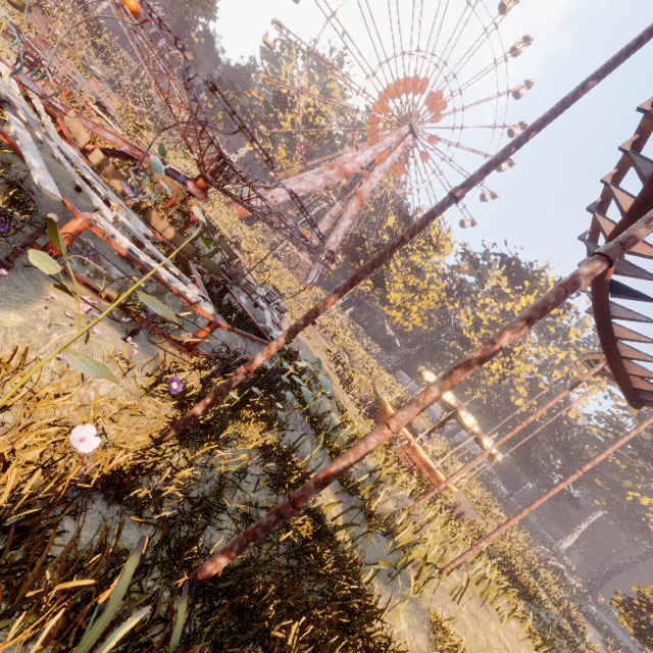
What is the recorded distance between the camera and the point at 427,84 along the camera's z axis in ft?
149

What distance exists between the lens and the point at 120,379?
15.8 ft

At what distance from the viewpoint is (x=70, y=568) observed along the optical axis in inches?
98.6

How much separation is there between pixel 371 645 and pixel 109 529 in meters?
5.96

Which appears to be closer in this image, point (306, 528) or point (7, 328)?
point (7, 328)

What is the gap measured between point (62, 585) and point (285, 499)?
180 centimetres

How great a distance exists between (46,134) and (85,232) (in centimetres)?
202

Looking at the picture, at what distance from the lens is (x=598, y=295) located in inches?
328

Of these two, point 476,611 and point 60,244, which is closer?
point 60,244

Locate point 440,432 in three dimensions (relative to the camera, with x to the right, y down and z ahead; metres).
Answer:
(25.09, 23.29, 72.00)

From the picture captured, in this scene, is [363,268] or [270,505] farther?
[270,505]

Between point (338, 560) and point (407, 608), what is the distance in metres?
3.00

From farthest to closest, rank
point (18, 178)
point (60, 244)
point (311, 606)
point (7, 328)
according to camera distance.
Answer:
point (18, 178)
point (311, 606)
point (7, 328)
point (60, 244)

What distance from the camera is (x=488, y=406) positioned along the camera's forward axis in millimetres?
70312

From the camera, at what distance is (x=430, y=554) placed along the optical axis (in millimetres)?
11195

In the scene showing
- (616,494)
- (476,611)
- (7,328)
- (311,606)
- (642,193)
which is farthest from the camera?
(616,494)

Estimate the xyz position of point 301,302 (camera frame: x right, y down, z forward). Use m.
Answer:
(-3.08, -2.96, 40.25)

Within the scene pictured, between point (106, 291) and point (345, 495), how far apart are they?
829 centimetres

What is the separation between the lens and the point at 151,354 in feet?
22.0

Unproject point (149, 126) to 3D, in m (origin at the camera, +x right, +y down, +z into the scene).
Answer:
(-17.18, -19.46, 31.69)

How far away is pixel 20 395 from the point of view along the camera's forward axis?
3.39m

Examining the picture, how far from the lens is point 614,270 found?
25.3 ft

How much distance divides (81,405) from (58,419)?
0.29m
